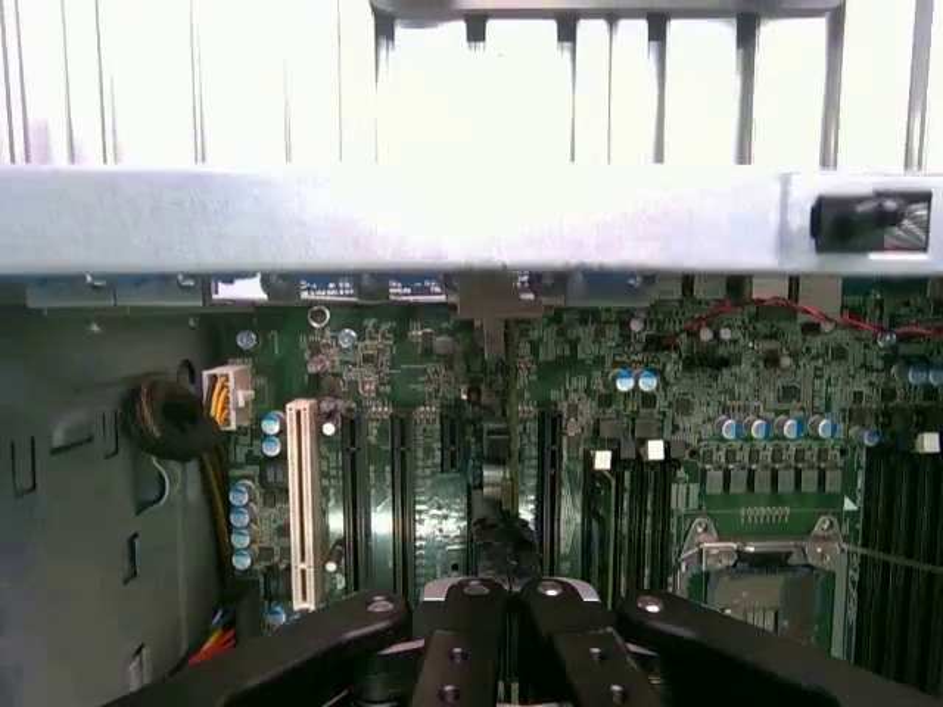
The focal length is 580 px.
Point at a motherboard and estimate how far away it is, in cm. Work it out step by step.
Location: (679, 441)
Edges: (230, 454), (865, 468)
Size in the image = sqrt((865 - 230)**2 + (468 - 454)**2) = 635 px
Physical size ~ 27.3 cm
Depth = focal length * physical size / size in the image = 580 * 27.3 / 635 = 24.9 cm
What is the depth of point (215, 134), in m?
0.246
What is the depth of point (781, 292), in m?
0.214
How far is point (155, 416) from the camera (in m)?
0.183
